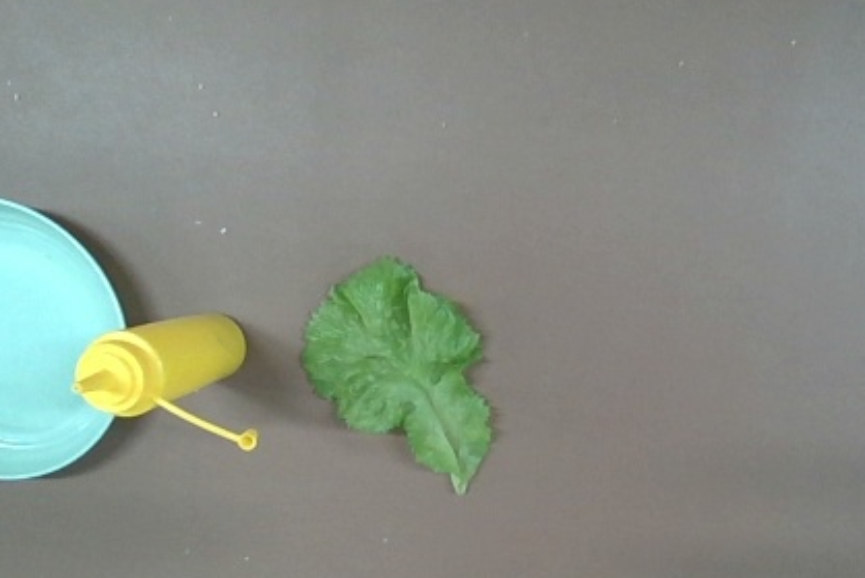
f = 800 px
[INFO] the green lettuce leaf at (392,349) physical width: 13.8 centimetres.
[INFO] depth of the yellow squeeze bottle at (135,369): 42.8 centimetres.
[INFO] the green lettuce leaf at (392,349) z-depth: 55.5 centimetres.
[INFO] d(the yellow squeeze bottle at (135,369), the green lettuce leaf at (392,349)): 17.8 centimetres.
